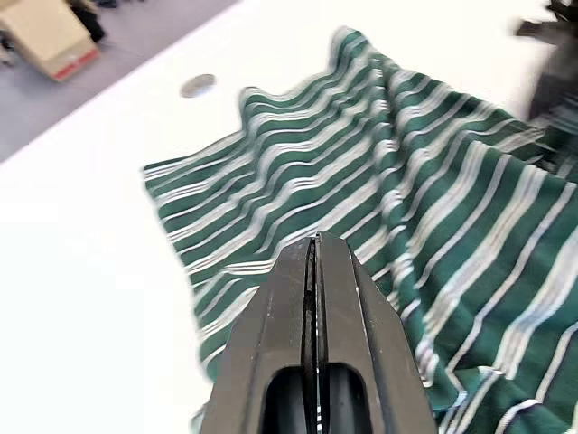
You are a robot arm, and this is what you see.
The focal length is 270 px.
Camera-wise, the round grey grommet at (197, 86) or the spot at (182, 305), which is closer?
The spot at (182, 305)
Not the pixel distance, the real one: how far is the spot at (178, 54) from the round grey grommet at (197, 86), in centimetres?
11.4 centimetres
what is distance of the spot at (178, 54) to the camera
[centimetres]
46.3 centimetres
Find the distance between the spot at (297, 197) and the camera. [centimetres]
24.2 centimetres
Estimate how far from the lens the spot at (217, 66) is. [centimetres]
41.2 centimetres
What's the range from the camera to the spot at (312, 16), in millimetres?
426 millimetres
